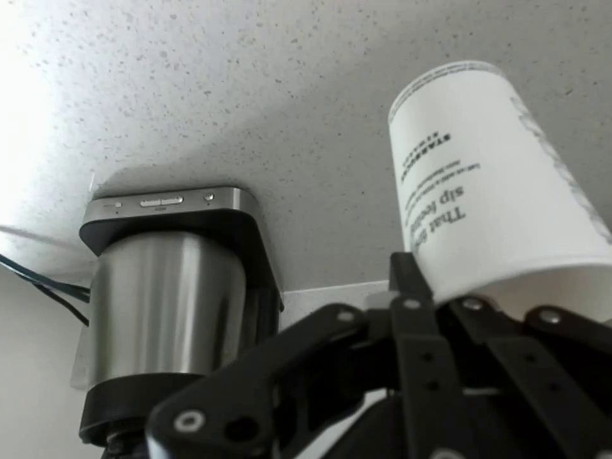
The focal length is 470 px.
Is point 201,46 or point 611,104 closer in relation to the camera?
point 201,46

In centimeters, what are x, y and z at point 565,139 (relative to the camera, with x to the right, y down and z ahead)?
(25.4, -8.8, 44.6)

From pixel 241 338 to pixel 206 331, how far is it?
0.051m

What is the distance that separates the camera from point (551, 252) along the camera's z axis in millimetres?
126

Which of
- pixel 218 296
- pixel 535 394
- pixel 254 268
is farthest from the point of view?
pixel 254 268

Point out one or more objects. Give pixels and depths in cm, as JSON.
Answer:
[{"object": "paper cup", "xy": [483, 172], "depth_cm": 14.8}]

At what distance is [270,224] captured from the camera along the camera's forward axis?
0.538 m

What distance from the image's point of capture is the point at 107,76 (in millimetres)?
356

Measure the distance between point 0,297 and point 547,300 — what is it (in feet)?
2.689

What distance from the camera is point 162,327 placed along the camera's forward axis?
0.428 metres

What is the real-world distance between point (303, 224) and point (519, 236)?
41.5cm

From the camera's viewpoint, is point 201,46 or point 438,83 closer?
point 438,83

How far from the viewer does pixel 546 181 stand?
0.476 feet

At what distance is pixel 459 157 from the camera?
15.5 centimetres

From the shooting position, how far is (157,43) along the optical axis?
33.6 cm

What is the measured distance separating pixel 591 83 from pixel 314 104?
0.236 metres

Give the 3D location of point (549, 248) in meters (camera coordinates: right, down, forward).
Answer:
(0.068, 0.005, 0.127)

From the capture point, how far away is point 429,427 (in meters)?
0.073
